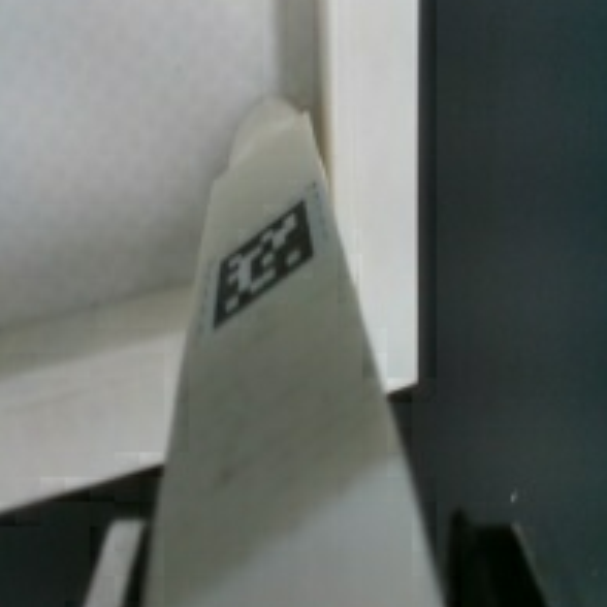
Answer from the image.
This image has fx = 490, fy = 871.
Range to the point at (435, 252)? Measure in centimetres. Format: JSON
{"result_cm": 20.3}
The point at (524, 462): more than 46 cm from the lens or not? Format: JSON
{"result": false}
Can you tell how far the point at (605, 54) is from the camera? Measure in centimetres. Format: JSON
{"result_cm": 19.5}
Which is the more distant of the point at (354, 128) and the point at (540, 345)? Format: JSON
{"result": "point at (540, 345)"}
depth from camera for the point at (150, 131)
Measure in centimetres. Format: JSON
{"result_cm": 17.6}
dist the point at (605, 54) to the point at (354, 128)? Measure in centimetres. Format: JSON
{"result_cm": 11.1}
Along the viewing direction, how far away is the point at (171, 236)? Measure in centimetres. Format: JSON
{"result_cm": 18.5}
